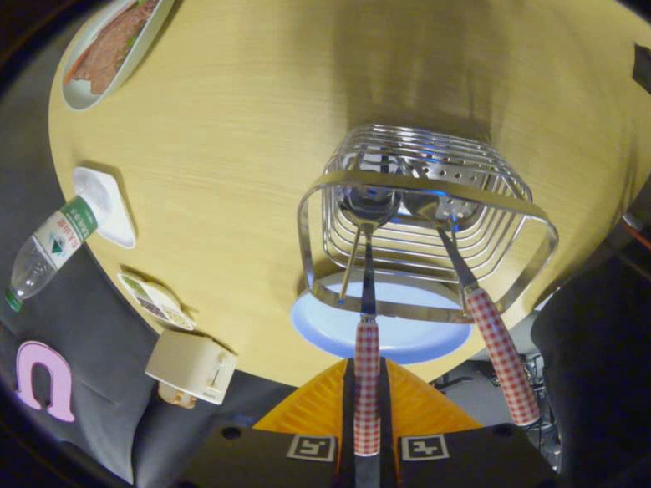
### From the camera's point of view, which is nearer: pixel x=311, y=331 or pixel x=178, y=341?
Pixel x=311, y=331

### Estimate the distance between the camera and pixel x=165, y=344.
51.3 centimetres

### Distance of pixel x=565, y=198 from the lens?
15.6 centimetres

### Quick one: how much further out is pixel x=220, y=252 than pixel x=435, y=64?
17.7 centimetres

